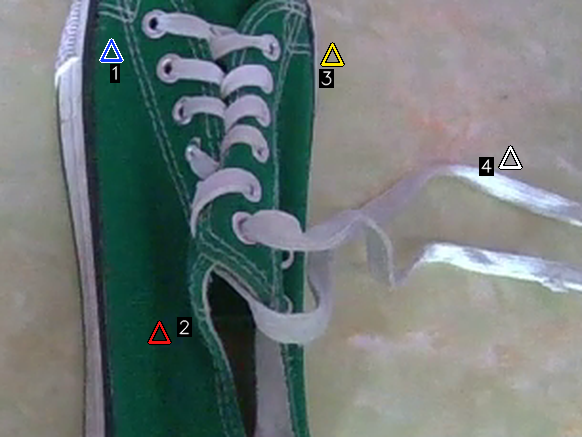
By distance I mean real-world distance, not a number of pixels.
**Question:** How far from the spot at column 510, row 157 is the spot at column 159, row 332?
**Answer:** About 0.197 m

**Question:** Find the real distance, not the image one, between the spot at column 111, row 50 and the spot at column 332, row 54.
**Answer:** About 0.110 m

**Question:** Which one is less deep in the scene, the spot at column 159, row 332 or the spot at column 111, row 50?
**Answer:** The spot at column 159, row 332

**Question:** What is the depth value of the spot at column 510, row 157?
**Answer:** About 0.344 m

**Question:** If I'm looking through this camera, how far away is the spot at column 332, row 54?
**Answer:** About 0.327 m

